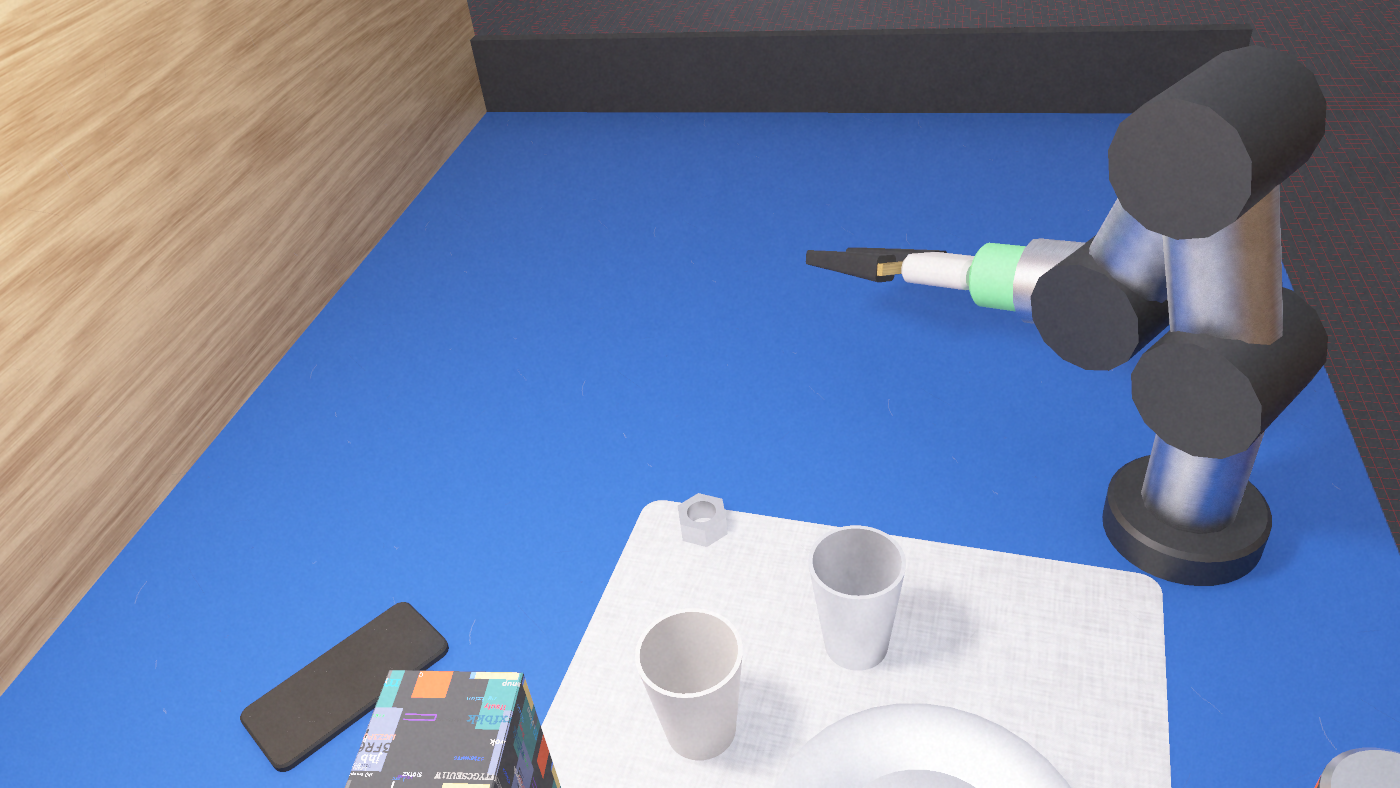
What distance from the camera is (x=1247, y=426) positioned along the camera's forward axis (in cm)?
67.8

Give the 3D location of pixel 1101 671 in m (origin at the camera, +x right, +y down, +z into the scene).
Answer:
(0.286, 0.198, 0.736)

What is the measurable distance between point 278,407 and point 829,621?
25.37 inches

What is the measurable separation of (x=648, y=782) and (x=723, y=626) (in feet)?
0.393

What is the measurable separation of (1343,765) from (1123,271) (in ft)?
1.126

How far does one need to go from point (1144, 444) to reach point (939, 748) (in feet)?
1.221

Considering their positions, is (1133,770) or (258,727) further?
(258,727)

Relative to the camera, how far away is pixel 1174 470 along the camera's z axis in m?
0.760

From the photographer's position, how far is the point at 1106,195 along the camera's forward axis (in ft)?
4.075

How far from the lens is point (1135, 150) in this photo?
0.641 metres

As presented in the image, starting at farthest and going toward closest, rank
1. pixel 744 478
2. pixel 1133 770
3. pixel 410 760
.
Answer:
1. pixel 744 478
2. pixel 1133 770
3. pixel 410 760

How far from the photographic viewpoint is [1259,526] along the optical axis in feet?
2.564

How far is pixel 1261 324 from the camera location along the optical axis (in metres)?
0.673

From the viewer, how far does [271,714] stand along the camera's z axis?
76.4 centimetres

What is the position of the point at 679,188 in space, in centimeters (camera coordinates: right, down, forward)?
(-2.7, -26.9, 135.4)

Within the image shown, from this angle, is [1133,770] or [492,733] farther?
[1133,770]

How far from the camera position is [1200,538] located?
30.62 inches
